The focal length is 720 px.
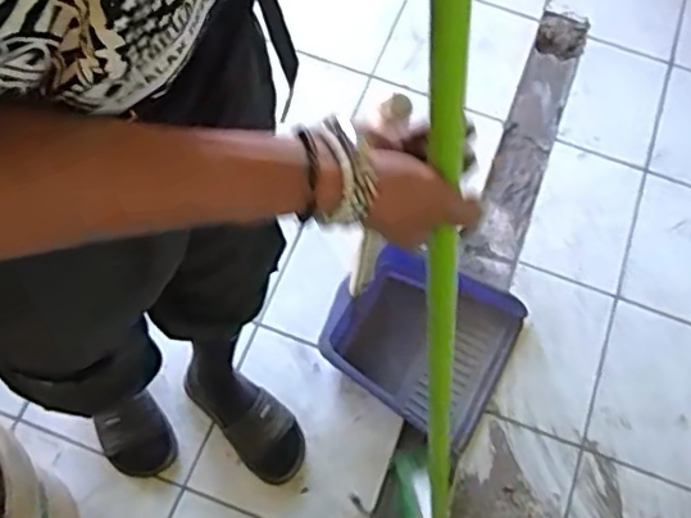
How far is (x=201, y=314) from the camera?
85.0 centimetres

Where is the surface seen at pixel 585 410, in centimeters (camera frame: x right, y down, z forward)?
(41.4, 26.3, 124.9)

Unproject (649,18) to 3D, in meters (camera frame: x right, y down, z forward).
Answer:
(0.699, -0.553, 1.663)

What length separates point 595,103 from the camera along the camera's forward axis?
1.55 meters

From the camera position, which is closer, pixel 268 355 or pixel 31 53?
pixel 31 53

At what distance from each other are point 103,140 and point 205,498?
916 millimetres

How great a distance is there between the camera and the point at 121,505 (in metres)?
1.15

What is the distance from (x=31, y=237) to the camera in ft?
1.08

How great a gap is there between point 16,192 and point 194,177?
0.09 m

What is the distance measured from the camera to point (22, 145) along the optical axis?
33.4 cm

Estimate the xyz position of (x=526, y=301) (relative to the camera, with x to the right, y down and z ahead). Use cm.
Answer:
(32.8, 7.8, 130.9)

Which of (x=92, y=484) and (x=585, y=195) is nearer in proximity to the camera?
(x=92, y=484)

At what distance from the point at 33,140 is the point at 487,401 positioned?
3.389 ft

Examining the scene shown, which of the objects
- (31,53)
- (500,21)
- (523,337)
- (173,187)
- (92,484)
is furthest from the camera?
(500,21)

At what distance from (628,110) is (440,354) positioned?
1.16m

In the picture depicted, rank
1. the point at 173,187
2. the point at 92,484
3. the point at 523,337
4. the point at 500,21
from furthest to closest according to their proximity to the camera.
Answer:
1. the point at 500,21
2. the point at 523,337
3. the point at 92,484
4. the point at 173,187

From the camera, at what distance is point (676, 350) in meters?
1.31

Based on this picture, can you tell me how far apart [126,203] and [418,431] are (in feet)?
2.93

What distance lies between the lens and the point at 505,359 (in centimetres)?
127.5

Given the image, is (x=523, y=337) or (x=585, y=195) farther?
(x=585, y=195)

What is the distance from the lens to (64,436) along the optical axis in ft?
3.87

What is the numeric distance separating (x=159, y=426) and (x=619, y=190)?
978mm

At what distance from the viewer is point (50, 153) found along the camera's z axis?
0.34 meters
